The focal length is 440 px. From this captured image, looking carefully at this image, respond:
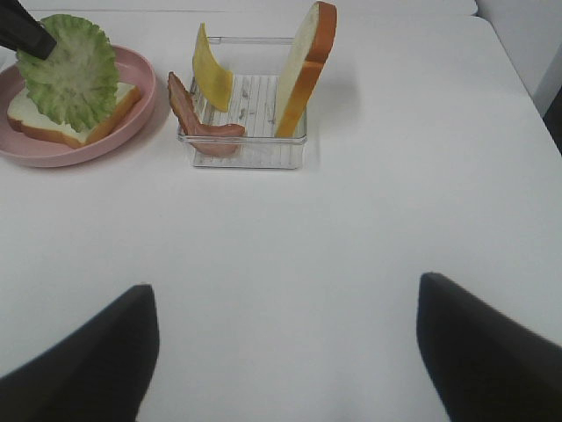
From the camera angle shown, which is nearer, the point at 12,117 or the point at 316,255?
the point at 316,255

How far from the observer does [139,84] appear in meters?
0.56

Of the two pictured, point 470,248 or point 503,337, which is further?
point 470,248

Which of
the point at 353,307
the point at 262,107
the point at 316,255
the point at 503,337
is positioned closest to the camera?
the point at 503,337

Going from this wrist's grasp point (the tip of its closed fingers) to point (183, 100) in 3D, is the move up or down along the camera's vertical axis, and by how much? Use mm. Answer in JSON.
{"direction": "up", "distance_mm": 127}

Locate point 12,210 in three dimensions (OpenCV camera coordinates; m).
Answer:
(-0.269, 0.016, 0.444)

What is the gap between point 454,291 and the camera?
104 mm

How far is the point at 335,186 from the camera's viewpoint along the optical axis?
458 millimetres

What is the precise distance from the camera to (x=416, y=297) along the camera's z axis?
0.38 m

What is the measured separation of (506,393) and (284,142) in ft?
1.23

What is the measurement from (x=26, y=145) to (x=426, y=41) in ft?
1.75

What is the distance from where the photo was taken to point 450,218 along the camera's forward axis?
1.408ft

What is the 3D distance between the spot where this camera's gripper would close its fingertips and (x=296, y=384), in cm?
23.9

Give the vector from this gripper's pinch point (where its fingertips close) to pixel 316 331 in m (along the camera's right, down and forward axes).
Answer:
(0.028, 0.079, 0.238)

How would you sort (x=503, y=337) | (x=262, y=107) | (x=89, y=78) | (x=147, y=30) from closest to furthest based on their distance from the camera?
(x=503, y=337) < (x=89, y=78) < (x=262, y=107) < (x=147, y=30)

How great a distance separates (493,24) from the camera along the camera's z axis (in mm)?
646

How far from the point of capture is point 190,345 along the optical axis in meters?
0.35

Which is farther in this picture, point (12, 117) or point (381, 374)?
point (12, 117)

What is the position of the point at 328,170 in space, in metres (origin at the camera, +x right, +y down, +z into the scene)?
(0.051, -0.027, 0.474)

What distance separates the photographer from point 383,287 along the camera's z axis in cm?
38.2

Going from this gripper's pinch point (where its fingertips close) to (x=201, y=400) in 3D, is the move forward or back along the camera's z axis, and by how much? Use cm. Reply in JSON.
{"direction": "forward", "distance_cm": 20.6}

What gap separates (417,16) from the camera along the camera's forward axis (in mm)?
671

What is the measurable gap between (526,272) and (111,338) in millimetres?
393

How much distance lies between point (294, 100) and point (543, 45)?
0.31m

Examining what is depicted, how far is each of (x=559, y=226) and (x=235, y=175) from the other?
1.054 ft

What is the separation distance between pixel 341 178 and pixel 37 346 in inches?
12.33

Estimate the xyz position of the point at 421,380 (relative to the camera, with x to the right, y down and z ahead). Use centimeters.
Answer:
(10.5, 13.9, 33.2)
